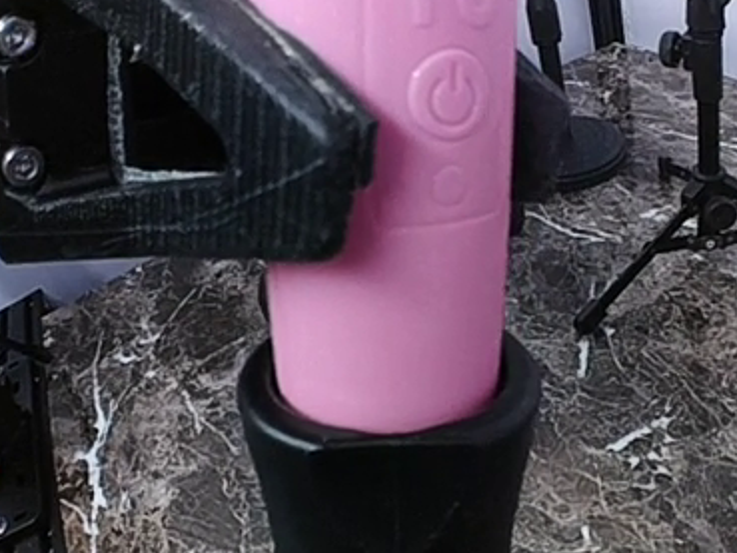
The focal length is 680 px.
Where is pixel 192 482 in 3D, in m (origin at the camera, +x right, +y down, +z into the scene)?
(-0.108, 0.124, 0.395)

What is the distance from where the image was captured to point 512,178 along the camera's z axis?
0.095 meters

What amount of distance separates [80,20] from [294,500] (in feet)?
0.249

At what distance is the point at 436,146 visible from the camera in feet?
0.238

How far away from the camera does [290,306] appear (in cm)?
8.2

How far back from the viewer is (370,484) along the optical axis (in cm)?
8.2

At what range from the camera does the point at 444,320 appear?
80 millimetres

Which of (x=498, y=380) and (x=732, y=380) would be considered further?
(x=732, y=380)

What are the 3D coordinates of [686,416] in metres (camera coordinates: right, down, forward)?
(0.170, 0.075, 0.336)

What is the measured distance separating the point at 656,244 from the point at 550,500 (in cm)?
17.6

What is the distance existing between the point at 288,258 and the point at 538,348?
35.6 cm

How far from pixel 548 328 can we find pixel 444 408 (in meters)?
0.350

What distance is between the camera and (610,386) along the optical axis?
368 mm

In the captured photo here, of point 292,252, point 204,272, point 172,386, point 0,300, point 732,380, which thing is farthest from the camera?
point 0,300

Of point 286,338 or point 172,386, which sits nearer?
point 286,338

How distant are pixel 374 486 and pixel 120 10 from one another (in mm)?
65

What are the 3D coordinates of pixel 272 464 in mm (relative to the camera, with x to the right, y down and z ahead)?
(-13, 24, 86)

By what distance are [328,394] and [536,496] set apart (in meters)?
0.277

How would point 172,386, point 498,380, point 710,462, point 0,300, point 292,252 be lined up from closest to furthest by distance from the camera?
1. point 292,252
2. point 498,380
3. point 710,462
4. point 172,386
5. point 0,300

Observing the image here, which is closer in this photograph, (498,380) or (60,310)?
(498,380)

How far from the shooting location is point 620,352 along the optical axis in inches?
15.16

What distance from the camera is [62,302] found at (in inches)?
25.58

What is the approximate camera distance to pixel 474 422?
0.279ft
